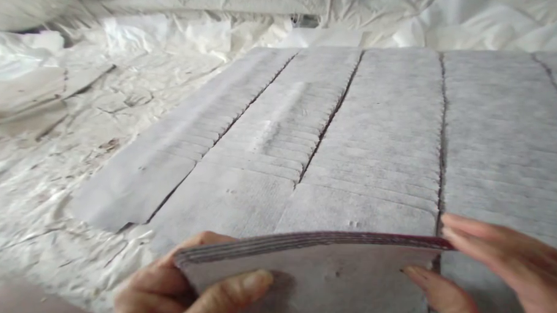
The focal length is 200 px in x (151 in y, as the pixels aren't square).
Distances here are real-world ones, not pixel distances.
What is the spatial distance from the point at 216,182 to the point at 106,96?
55.9 centimetres

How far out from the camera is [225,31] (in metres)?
0.663

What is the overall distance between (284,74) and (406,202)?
0.407 m

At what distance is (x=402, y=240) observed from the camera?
99mm

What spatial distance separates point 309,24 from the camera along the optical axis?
21.61 inches

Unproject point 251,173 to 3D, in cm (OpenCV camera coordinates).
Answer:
(-3.5, 3.1, 27.6)

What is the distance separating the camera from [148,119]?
48.4cm

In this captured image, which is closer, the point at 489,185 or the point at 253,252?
the point at 253,252

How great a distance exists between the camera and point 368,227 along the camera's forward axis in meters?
0.203

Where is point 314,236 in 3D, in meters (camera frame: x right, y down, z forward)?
(0.021, 0.061, 0.110)

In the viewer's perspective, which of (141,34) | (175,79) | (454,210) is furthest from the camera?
(141,34)

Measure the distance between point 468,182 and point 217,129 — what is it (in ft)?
1.238

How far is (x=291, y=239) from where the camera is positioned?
0.369 feet

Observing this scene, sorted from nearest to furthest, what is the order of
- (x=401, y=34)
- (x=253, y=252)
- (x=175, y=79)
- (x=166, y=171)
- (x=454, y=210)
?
(x=253, y=252) < (x=454, y=210) < (x=166, y=171) < (x=401, y=34) < (x=175, y=79)

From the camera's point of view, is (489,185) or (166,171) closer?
(489,185)

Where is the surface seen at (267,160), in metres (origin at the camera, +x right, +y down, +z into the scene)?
(-0.015, 0.008, 0.284)

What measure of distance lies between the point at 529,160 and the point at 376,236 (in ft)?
0.904

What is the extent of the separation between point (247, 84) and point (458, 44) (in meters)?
0.507

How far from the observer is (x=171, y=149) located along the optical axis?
13.65 inches

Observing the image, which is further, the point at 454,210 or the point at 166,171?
the point at 166,171

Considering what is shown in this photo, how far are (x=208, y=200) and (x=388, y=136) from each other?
10.78 inches

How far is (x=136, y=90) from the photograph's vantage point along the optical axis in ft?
1.966

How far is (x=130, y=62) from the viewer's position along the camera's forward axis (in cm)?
74.6
